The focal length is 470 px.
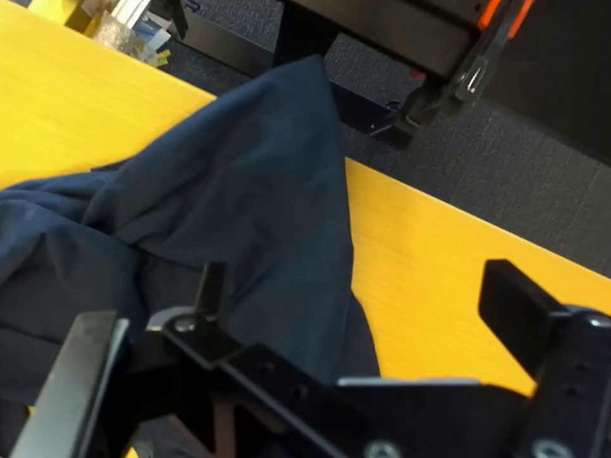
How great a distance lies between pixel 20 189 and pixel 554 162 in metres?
1.198

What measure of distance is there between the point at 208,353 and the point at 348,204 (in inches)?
11.21

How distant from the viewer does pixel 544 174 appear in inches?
47.12

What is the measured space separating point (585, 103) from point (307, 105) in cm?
23.8

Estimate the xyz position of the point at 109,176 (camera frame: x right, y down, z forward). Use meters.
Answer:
(-0.152, -0.041, 0.354)

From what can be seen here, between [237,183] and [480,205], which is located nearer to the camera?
[237,183]

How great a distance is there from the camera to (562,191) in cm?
120.5

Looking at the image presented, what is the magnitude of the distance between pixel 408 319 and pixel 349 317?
50 millimetres

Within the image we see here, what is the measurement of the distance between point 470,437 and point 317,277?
11.59 inches

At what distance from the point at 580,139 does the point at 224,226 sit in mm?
310

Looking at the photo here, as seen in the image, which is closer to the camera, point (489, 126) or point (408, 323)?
point (408, 323)

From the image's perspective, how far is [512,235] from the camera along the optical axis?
0.402m

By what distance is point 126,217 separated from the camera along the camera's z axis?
0.358 meters

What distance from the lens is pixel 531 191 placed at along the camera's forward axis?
3.925 ft

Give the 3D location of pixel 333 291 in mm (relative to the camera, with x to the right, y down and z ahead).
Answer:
(22, 50, 375)

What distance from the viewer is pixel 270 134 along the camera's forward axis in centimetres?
36.2

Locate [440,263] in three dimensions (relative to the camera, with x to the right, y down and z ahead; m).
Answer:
(0.112, 0.029, 0.398)

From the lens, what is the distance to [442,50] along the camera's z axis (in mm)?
389

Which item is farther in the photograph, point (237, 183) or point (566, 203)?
point (566, 203)

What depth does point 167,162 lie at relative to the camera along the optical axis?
350 mm

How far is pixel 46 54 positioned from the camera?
1.140 feet
